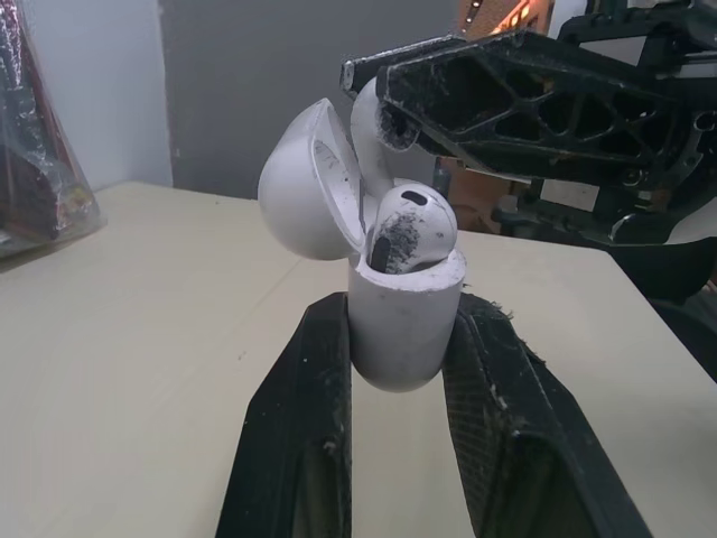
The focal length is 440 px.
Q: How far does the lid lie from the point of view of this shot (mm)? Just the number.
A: 70
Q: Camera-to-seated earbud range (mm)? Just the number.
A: 70
